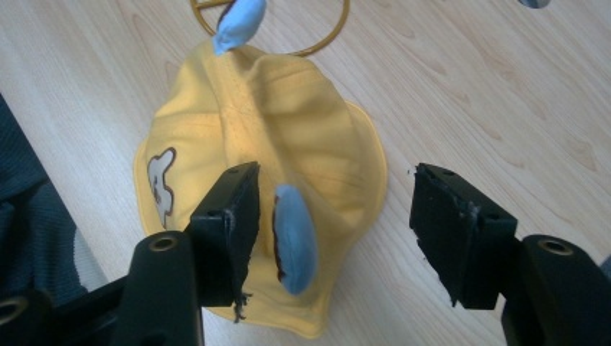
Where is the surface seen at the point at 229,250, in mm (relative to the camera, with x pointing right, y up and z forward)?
(-17, -18, 72)

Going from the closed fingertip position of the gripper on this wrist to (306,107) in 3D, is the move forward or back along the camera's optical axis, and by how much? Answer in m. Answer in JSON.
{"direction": "forward", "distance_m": 0.064}

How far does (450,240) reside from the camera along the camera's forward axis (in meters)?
0.079

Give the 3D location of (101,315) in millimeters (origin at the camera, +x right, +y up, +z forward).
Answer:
(-41, -29, 63)

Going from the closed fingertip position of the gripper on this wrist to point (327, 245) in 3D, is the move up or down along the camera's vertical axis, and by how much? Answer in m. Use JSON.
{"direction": "down", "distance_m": 0.033}

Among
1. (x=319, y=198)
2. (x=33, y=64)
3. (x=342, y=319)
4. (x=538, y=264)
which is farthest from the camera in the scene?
(x=33, y=64)

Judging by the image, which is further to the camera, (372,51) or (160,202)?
(372,51)

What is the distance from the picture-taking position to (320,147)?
0.603 feet

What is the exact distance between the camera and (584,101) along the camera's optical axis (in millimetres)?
328

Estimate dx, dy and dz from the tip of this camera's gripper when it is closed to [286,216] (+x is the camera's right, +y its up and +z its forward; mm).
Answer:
(-16, -9, 9)

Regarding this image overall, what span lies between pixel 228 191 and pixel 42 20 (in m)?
0.323

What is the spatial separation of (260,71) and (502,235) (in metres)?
0.126

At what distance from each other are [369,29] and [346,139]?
0.597 ft

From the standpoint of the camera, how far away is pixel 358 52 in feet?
1.018

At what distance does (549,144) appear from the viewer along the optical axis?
1.014ft

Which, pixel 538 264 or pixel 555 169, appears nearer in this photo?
pixel 538 264

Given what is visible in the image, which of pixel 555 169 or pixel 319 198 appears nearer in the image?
pixel 319 198

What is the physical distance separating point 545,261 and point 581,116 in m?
0.364

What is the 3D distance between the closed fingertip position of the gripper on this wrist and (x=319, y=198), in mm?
60

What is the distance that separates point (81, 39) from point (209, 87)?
0.193 meters

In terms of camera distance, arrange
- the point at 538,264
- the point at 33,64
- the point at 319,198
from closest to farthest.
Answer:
the point at 538,264
the point at 319,198
the point at 33,64

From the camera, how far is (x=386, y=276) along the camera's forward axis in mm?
258

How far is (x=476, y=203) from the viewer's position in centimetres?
7.4

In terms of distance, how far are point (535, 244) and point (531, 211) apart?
0.277m

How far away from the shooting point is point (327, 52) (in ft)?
1.005

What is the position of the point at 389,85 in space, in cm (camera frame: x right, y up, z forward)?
(8.4, 8.6, 30.5)

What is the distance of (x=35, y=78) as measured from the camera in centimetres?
26.6
